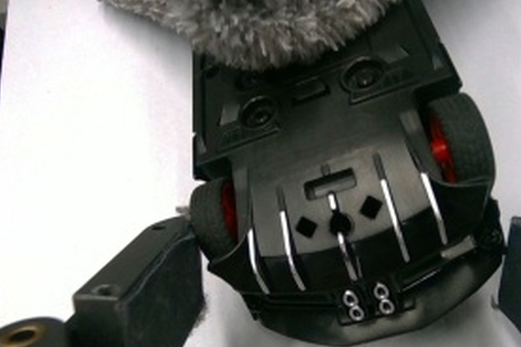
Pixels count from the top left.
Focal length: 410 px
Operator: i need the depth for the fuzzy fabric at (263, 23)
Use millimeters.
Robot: around 86 mm
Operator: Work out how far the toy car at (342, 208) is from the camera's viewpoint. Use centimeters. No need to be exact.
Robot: around 7 cm
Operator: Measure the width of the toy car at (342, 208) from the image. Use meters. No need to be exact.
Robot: around 0.06 m
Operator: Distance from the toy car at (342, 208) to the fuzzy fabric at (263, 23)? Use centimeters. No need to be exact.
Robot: around 4 cm
